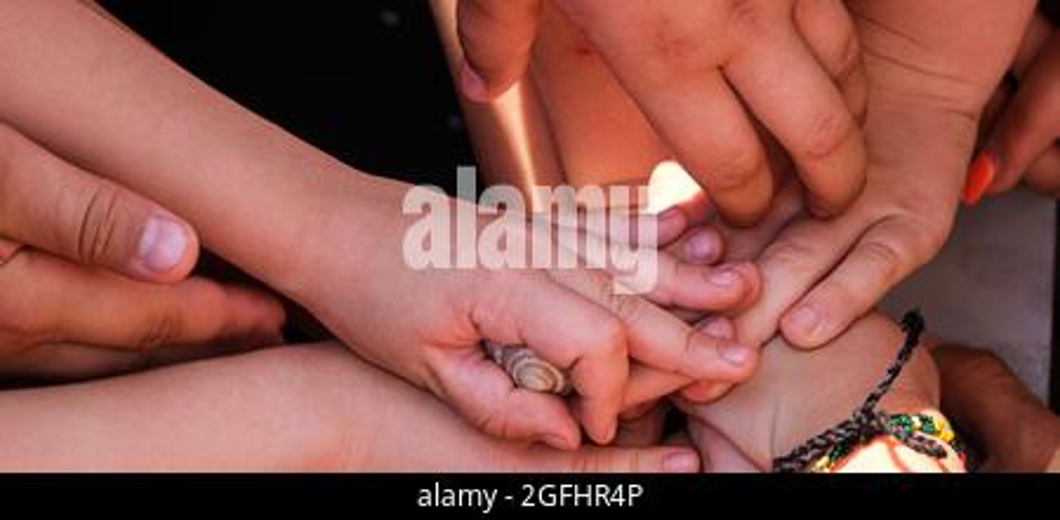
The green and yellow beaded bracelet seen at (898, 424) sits 0.617 meters from the camera.
